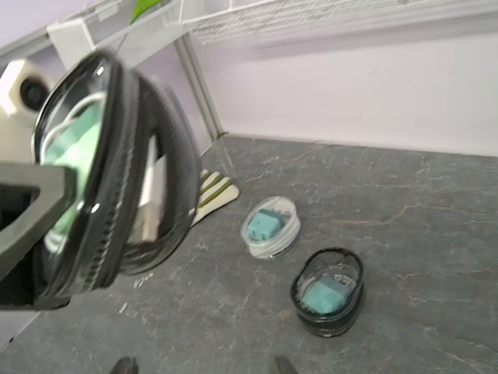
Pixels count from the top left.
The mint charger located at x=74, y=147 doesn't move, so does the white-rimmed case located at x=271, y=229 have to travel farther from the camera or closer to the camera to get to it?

closer

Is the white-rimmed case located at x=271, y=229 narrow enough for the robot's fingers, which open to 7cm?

no

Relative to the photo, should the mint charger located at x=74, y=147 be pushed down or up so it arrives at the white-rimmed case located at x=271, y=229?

down

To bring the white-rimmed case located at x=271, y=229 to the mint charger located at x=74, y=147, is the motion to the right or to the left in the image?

left

